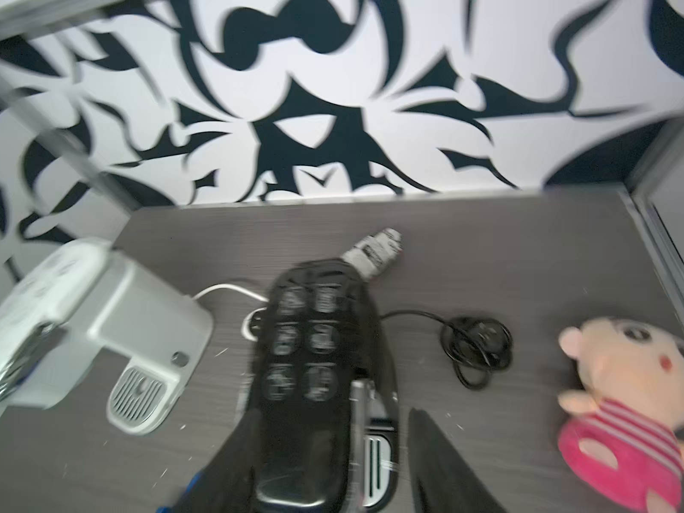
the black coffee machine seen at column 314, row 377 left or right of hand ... left
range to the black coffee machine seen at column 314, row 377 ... 209 mm
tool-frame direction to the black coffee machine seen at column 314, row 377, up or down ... down
